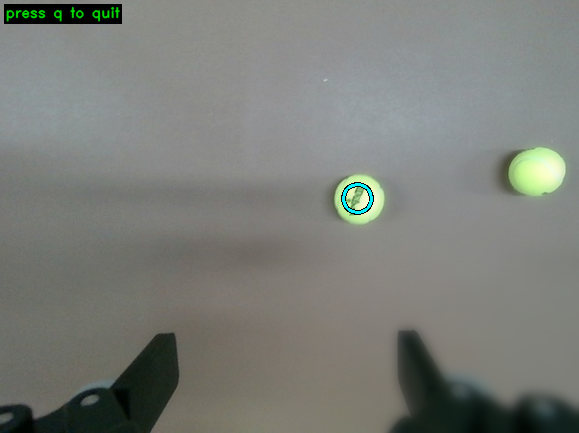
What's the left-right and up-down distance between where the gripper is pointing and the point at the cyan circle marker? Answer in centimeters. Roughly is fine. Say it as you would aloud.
Seven centimetres right and three centimetres up

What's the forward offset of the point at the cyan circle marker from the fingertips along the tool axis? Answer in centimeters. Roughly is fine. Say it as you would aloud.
Thirty-four centimetres

